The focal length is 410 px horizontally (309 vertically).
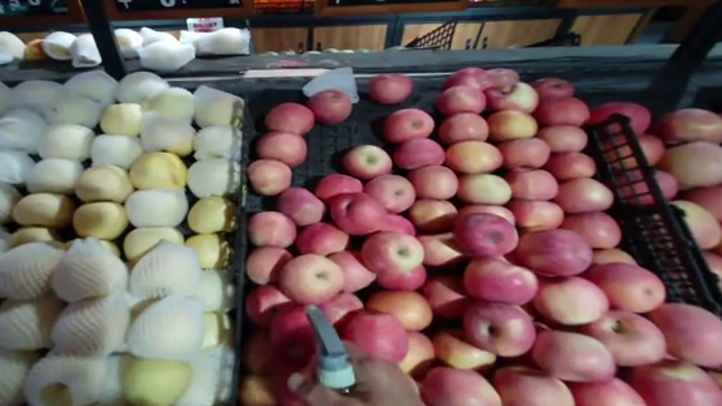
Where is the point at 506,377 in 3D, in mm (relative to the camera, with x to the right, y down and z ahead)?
(149, 253, 550)

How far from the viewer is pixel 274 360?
530 millimetres

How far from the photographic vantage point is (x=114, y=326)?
1.534ft

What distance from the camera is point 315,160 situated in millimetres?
703

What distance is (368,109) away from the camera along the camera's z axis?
788mm

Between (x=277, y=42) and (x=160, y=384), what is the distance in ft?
10.156

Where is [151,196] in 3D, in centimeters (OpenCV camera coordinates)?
(-30.9, -1.1, 56.1)

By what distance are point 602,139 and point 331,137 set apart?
41.4 centimetres

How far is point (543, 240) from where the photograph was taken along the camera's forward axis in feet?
1.962

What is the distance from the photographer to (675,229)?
2.165 ft

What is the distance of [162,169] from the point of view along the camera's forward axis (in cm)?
56.7

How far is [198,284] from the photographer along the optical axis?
518 mm

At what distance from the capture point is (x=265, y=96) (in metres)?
0.748

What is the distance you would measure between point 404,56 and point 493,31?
2.728m

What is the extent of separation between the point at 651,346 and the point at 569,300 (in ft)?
0.313

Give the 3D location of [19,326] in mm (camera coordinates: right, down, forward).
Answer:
(-399, 197, 428)
